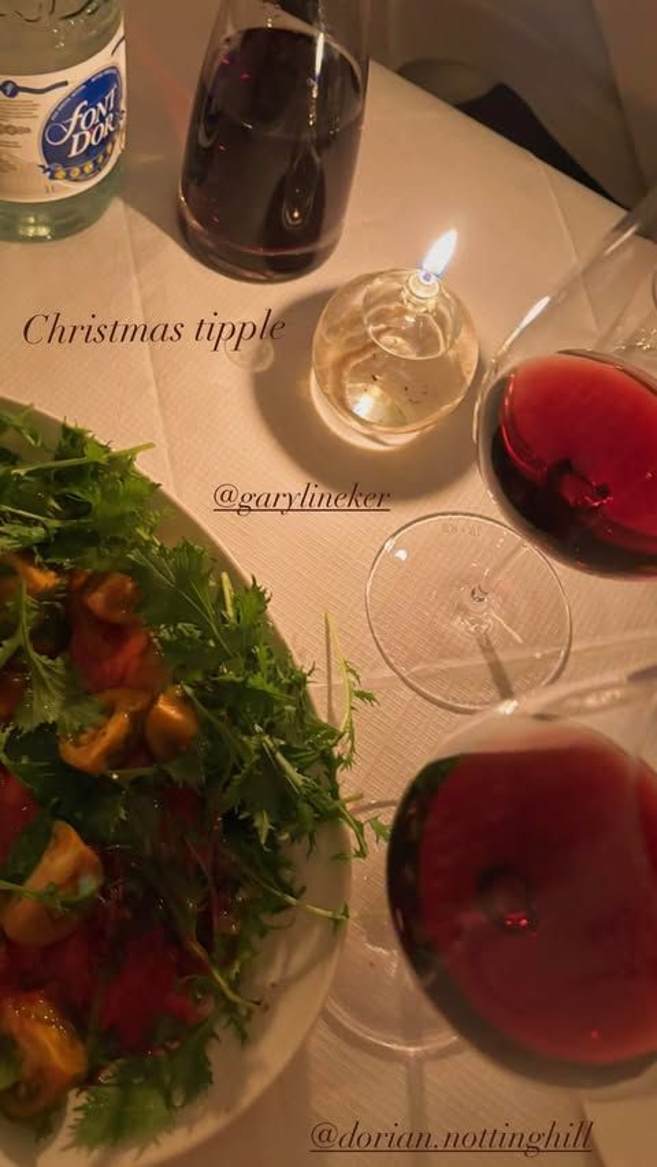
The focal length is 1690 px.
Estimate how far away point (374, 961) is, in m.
0.580
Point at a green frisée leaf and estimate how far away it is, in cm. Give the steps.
Location: (145, 1093)
Edges: (75, 1141), (215, 1025)
Apparent size = √((215 - 75)² + (1141 - 1025)²) = 182 px
Actual size ≈ 5.5 cm
Depth = focal length · actual size / apparent size = 1690 · 5.5 / 182 = 51.1 cm
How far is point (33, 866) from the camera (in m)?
0.526
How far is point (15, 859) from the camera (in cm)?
53.0
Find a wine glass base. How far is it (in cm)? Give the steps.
Location: (381, 972)
Edges: (356, 810), (397, 1054)
Apparent size = √((397 - 356)² + (1054 - 810)²) = 247 px
Actual size ≈ 8.4 cm
Depth = focal length · actual size / apparent size = 1690 · 8.4 / 247 = 57.5 cm
